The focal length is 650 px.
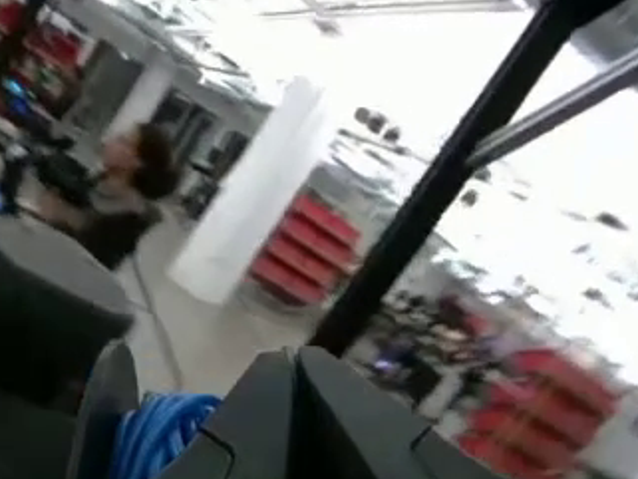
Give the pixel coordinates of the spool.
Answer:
[156,442]

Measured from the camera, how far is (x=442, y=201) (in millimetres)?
692

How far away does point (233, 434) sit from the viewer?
0.234 feet

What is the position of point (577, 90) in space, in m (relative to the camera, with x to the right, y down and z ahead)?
(0.229, -0.134, 0.623)

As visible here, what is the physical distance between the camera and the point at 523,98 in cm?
69.3

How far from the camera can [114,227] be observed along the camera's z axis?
247.2 cm

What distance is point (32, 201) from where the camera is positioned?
249.4cm

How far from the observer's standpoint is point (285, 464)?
66mm

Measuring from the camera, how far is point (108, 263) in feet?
8.257

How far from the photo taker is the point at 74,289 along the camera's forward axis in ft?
0.626

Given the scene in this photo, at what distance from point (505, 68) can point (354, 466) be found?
0.673 m

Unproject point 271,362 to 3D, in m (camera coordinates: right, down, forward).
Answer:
(-0.007, 0.019, 0.097)

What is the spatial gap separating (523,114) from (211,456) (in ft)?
2.157

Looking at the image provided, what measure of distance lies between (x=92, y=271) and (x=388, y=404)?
16.2cm
